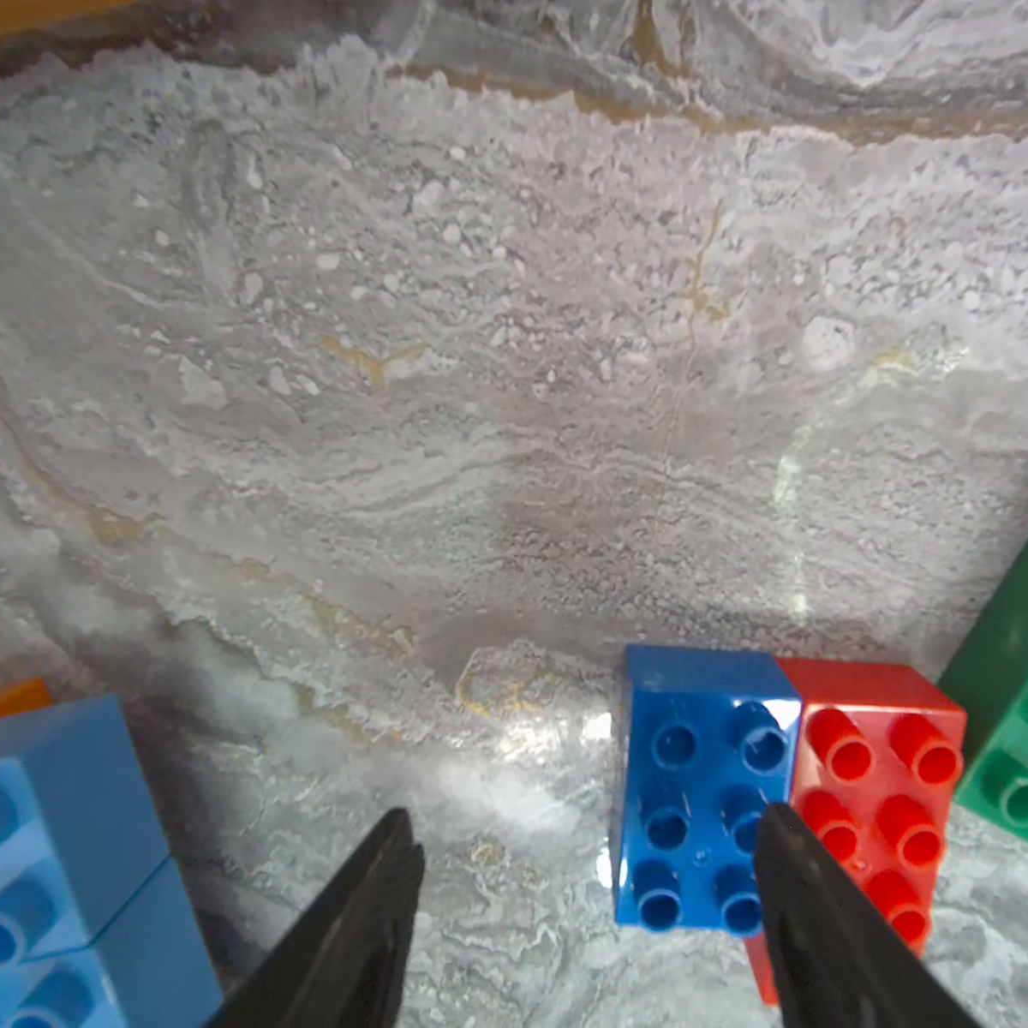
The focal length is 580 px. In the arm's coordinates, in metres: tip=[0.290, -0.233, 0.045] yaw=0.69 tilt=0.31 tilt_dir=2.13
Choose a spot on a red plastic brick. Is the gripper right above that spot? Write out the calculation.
Red plastic brick: at (876, 773)
Where the gripper would land: (584, 724)
Gap right in the picture ≈ 0.055 m
Gap up in the picture ≈ 0.000 m
Picture right, in the arm's axes = (cos(yaw), sin(yaw)) = (cos(0.69), sin(0.69)) = (0.771, 0.637)
Picture up, in the arm's axes = (-sin(yaw), cos(yaw)) = (-0.637, 0.771)
Move = gap right × picture right + gap up × picture up = 0.055 × (0.771, 0.637) + 0.000 × (-0.637, 0.771) = (0.042, 0.035) m
Goal = tip + move = (0.290, -0.233) + (0.042, 0.035) = (0.332, -0.198) m
Length of the move = √(0.042² + 0.035²) = 0.055 m
Lined up (within 0.02 m)? 0.055 ≥ 0.02, so no
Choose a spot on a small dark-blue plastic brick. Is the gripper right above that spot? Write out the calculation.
Small dark-blue plastic brick: at (701, 794)
Where the gripper would land: (584, 724)
Gap right in the picture ≈ 0.022 m
Gap up in the picture ≈ -0.004 m
Picture right, in the arm's axes = (cos(yaw), sin(yaw)) = (cos(0.69), sin(0.69)) = (0.771, 0.637)
Picture up, in the arm's axes = (-sin(yaw), cos(yaw)) = (-0.637, 0.771)
Move = gap right × picture right + gap up × picture up = 0.022 × (0.771, 0.637) + (-0.004) × (-0.637, 0.771) = (0.020, 0.011) m
Goal = tip + move = (0.290, -0.233) + (0.020, 0.011) = (0.310, -0.222) m
Length of the move = √(0.020² + 0.011²) = 0.023 m
Lined up (within 0.02 m)? 0.023 ≥ 0.02, so no
